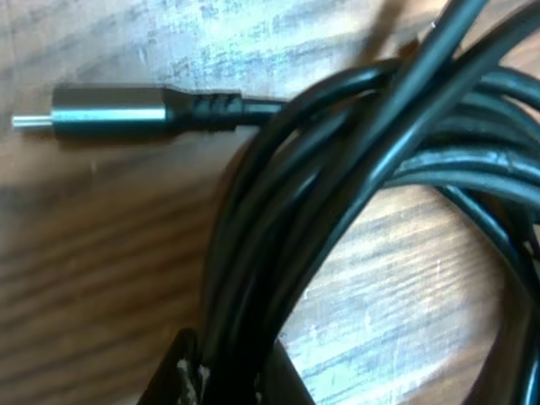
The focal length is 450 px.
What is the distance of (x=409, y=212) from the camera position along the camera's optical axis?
10.6 cm

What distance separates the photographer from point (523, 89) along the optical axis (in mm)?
94

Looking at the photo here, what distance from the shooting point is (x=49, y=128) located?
3.47 inches

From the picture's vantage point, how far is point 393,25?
0.327ft

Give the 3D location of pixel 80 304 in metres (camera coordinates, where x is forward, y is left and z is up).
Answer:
(0.094, 0.040, -0.022)

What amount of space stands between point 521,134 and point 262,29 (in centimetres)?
5.7

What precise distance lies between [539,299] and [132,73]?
100mm

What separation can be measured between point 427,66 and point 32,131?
7.7cm

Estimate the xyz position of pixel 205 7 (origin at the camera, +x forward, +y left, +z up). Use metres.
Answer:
(0.091, 0.013, 0.040)

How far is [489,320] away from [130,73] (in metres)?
0.101

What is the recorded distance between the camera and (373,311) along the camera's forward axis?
107 mm

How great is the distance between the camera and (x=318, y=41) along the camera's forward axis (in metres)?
0.097

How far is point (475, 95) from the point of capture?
0.092 m

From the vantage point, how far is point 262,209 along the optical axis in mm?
87

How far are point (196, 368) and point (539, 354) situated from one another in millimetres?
79

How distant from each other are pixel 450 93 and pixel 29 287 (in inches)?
3.58

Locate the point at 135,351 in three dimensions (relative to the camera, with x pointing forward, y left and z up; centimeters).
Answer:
(9.7, 2.9, -3.2)

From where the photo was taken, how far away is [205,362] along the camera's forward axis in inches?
3.35
